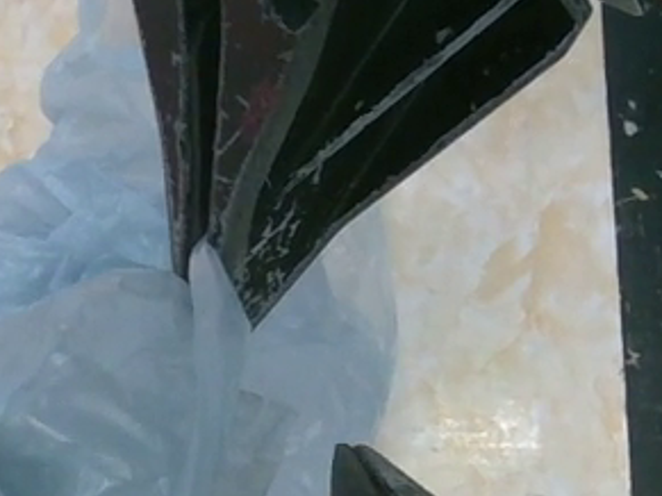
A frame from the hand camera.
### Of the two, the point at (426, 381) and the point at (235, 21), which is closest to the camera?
point at (235, 21)

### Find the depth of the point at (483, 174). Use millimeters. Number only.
436

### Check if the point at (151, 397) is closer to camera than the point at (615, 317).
yes

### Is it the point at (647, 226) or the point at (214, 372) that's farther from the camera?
point at (647, 226)

